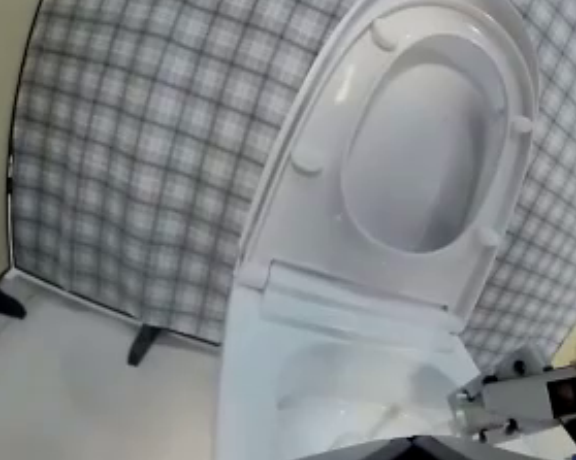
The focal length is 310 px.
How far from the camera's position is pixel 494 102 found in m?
0.40

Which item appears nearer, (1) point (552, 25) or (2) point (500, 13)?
(2) point (500, 13)

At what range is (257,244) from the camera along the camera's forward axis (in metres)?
0.41

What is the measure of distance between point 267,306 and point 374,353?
157 mm

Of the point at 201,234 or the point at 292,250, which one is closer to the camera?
the point at 292,250

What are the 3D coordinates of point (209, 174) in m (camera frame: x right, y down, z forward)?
(-0.169, -0.119, 0.696)

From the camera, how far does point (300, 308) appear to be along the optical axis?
1.297 feet

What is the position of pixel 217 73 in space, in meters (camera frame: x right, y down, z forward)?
(-0.151, -0.312, 0.630)

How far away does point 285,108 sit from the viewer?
0.64m

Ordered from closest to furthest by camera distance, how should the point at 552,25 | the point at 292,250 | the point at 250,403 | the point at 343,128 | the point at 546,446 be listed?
1. the point at 250,403
2. the point at 343,128
3. the point at 292,250
4. the point at 552,25
5. the point at 546,446

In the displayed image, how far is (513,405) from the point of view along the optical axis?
16.3cm

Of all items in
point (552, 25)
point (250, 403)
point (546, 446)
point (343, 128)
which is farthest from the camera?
point (546, 446)

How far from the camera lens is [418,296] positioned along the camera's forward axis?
0.44m

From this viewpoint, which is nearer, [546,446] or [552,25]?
[552,25]

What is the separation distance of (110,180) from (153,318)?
13.62 inches

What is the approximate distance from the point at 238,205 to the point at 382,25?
0.47 meters

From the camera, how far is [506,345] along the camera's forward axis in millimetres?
865

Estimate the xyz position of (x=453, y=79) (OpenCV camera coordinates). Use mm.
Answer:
(237, -243, 416)

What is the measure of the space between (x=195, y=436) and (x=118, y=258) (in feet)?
1.45

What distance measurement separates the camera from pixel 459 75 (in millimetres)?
413

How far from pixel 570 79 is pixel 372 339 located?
2.711 feet

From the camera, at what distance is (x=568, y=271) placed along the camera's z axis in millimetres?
761

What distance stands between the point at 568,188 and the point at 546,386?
85.2 cm
